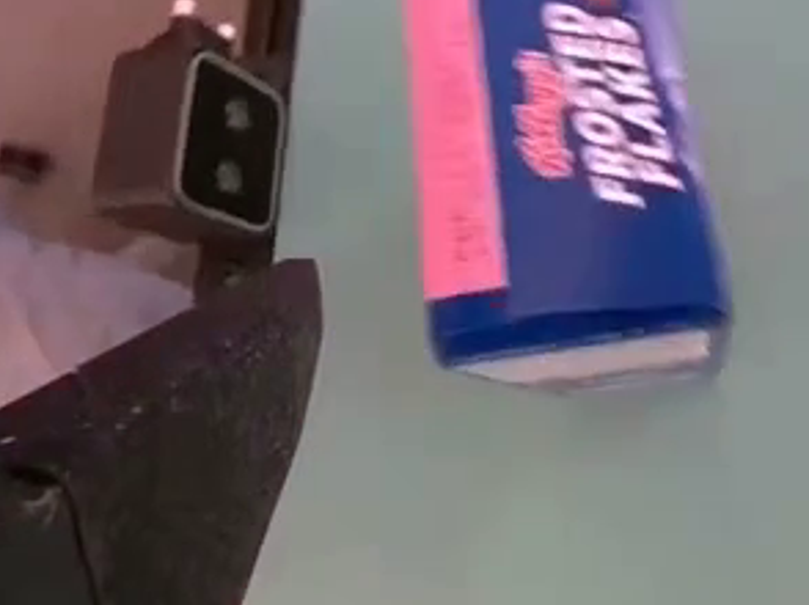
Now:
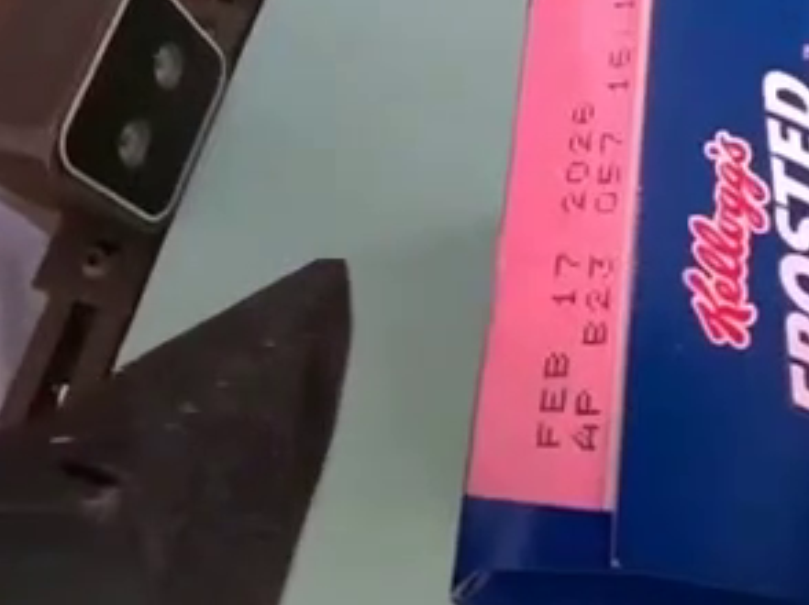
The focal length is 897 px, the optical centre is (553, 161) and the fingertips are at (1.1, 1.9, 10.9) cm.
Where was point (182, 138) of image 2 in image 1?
[264, 164]
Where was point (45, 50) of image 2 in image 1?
[147, 129]
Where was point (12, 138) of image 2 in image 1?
[139, 196]
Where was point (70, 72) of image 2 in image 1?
[168, 139]
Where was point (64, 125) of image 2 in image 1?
[176, 177]
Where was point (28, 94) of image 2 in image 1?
[144, 163]
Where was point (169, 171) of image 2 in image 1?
[262, 191]
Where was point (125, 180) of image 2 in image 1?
[233, 203]
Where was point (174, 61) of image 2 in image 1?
[241, 110]
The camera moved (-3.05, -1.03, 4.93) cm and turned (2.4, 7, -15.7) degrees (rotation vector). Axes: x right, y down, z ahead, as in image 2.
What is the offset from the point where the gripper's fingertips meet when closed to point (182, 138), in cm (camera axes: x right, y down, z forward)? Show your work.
Same point in image 1: (264, 164)
Lens distortion: small
Corrected for the turn = (264, 164) rotated by (-2.4, -7, 15.7) degrees = (145, 105)
Parallax in x = 145 - 182 = -37 px
Pixels from centre = 145 - 553 = -408 px
Depth = (focal length * move right - pixels from centre * move ahead) / parallax = (897 * (-3.05) - (-408) * 4.93) / (-37) = (-2735.85 - (-2011.44)) / (-37) = -724.41 / (-37) = 19.6 cm
Right of the camera = (x - centre x) * depth / focal length = (182 - 553) * 19.6 / 897 = -8.1 cm
Down from the camera = (y - centre y) * depth / focal length = (138 - 161) * 19.6 / 897 = -0.5 cm
From the fingertips = (right, down, depth) - fingertips = (-8.1, -0.5, 19.6) - (1.1, 1.9, 10.9) = (-9.2, -2.4, 8.7) cm
Would the fingertips close on that exact spot? no
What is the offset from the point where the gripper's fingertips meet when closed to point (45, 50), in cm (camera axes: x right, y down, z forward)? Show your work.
Same point in image 1: (147, 129)
Lens distortion: small, but the point shifts too little to triangulate reliably
Depth by eye ≈ 16.2 cm
Right of the camera = (x - centre x) * depth / focal length = (45 - 553) * 16.2 / 897 = -9.2 cm
Down from the camera = (y - centre y) * depth / focal length = (50 - 161) * 16.2 / 897 = -2.0 cm
From the fingertips = (right, down, depth) - fingertips = (-9.2, -2.0, 16.2) - (1.1, 1.9, 10.9) = (-10.3, -3.9, 5.3) cm
Would the fingertips close on that exact spot? no
